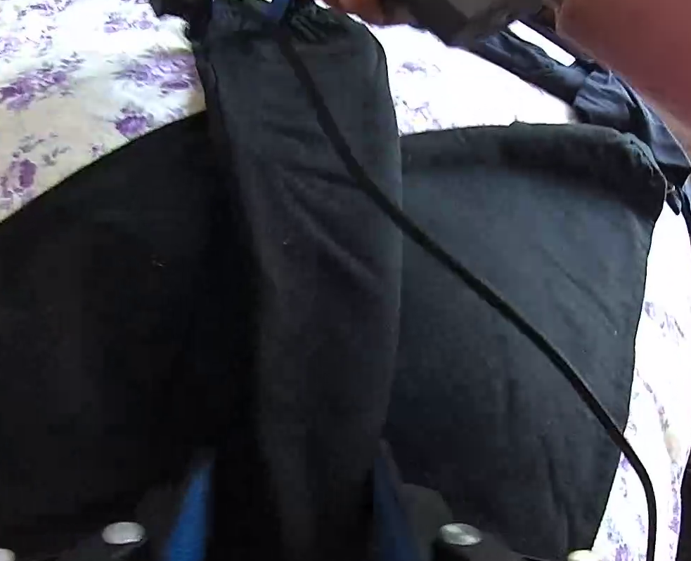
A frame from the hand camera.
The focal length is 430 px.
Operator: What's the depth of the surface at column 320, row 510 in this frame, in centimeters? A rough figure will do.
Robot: 10
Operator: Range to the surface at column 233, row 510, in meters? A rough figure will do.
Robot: 0.09
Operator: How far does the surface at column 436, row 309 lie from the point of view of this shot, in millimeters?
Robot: 155
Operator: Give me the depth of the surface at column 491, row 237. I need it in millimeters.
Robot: 190
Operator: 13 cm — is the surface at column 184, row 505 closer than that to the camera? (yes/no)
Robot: yes
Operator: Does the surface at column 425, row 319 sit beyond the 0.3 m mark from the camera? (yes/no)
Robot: no
